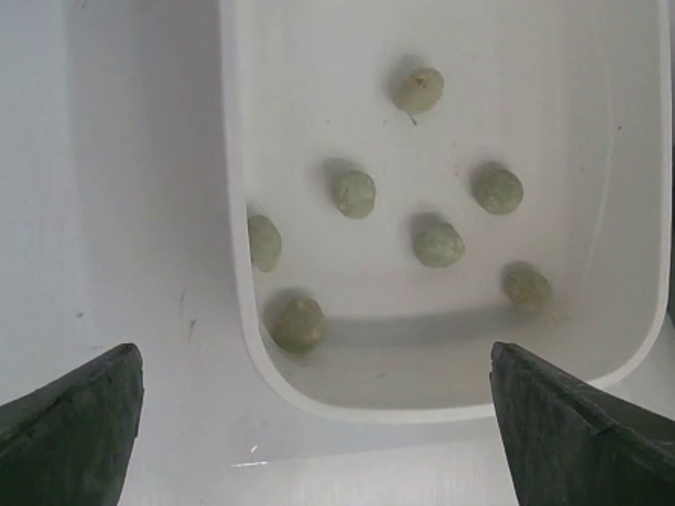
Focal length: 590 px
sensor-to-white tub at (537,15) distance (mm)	427
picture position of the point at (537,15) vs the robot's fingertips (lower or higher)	higher
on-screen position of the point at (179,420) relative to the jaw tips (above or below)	below
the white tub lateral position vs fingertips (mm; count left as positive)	-160
